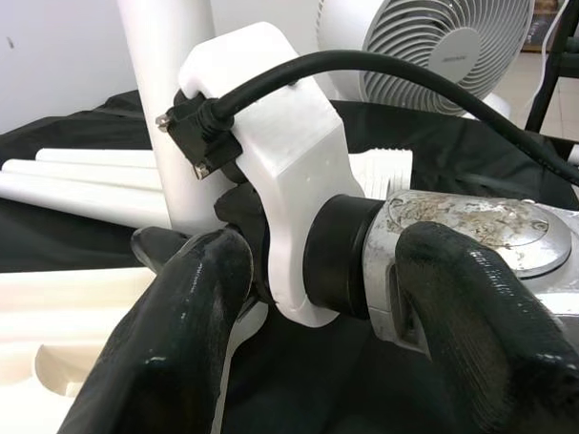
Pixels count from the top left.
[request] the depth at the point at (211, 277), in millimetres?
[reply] 74 mm.
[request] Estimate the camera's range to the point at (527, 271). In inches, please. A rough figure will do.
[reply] 4 in.
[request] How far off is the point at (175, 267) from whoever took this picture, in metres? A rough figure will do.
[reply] 0.07 m.
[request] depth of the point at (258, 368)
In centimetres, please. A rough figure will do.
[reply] 20 cm.
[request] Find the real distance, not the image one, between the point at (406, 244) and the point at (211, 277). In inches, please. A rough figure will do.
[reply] 2 in.
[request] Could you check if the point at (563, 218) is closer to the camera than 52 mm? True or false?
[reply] False.
